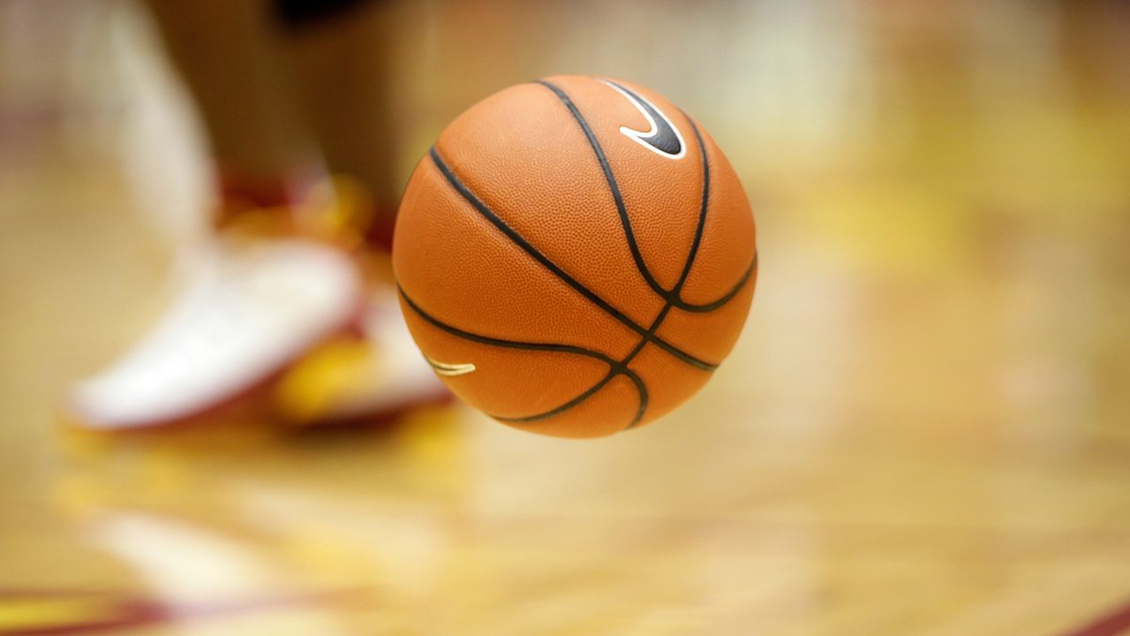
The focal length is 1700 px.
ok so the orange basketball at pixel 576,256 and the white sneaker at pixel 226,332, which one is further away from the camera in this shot The white sneaker.
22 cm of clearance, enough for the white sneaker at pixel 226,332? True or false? True.
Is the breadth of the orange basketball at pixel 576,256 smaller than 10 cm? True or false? False.
